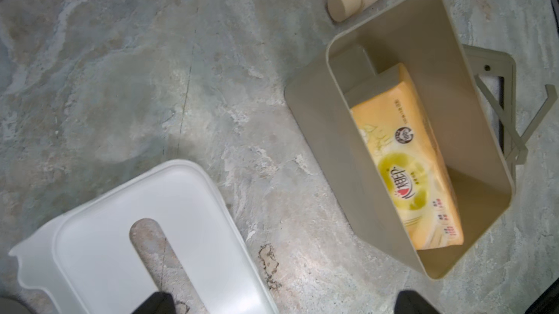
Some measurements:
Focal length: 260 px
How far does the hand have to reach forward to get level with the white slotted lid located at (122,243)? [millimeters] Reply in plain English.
Only counting the approach direction, the white slotted lid located at (122,243) is forward of the fingertip plane by 88 millimeters.
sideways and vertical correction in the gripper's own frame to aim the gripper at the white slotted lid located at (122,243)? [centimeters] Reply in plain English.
The in-plane displacement from the gripper axis to the white slotted lid located at (122,243) amounts to 12.6 centimeters to the left and 5.6 centimeters down.
